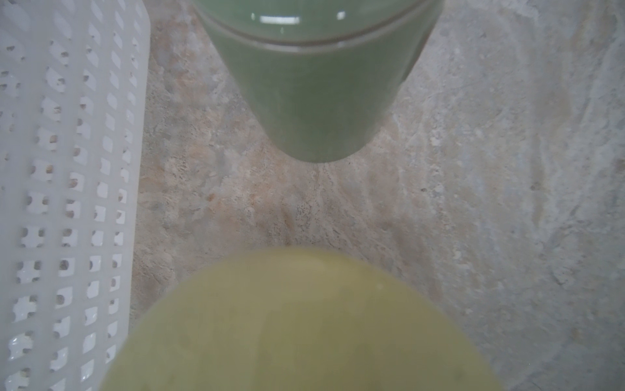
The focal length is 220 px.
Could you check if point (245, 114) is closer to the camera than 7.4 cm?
no
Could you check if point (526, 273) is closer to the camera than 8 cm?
no
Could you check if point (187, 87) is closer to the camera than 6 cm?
no
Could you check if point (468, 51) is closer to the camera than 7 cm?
no
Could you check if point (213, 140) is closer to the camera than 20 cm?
yes
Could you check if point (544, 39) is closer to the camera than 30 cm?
yes
